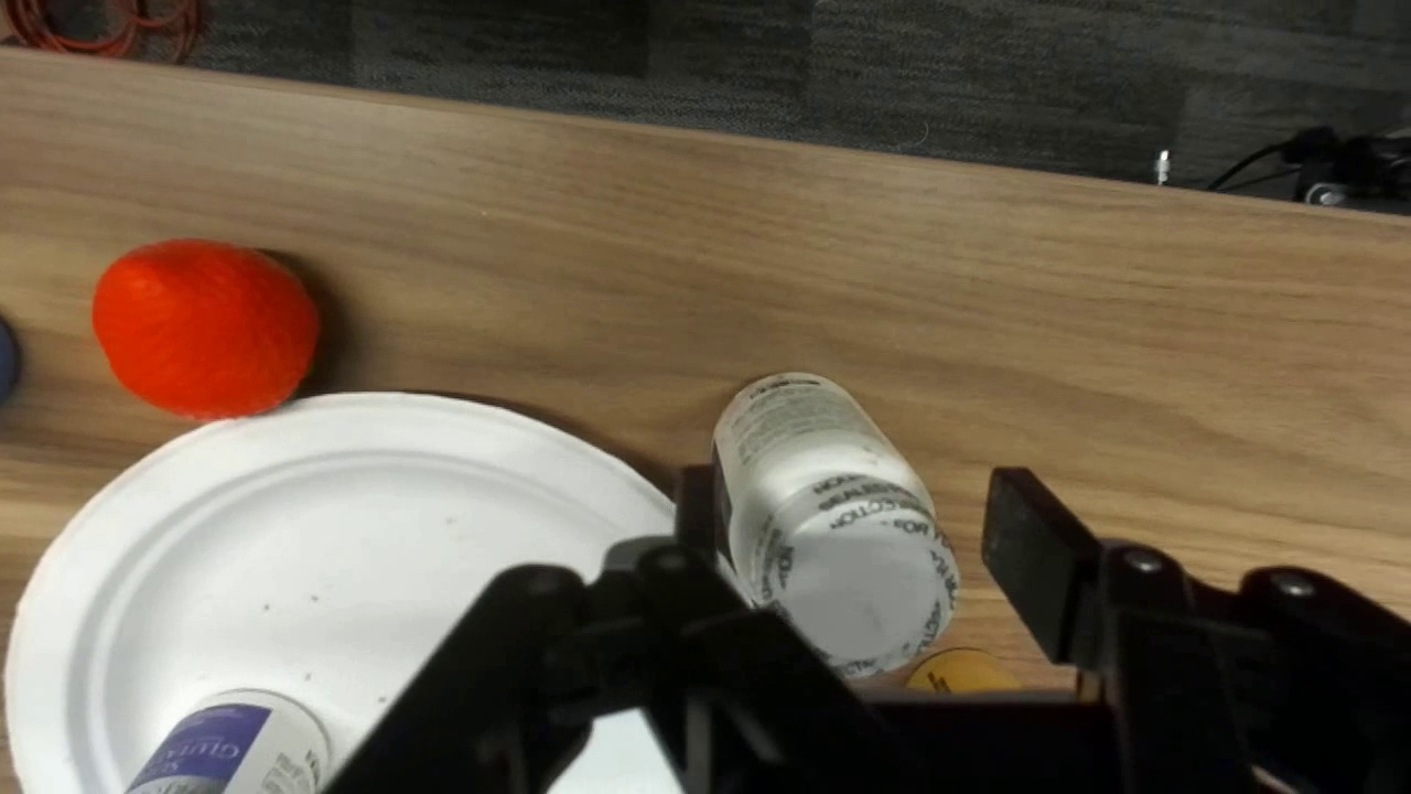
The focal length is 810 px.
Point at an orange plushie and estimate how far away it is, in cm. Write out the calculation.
Pixel: (205, 329)
Edge pixels: (205, 240), (205, 420)
Span in pixels = 420 - 240 = 180 px
Actual span ≈ 4.2 cm
Distance from the camera = focal length * actual span / span in pixels = 810 * 4.2 / 180 = 18.9 cm
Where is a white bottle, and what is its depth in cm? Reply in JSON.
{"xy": [826, 496], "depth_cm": 15.8}
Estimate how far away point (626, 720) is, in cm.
26.2
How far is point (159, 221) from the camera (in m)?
0.21
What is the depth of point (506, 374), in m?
0.23
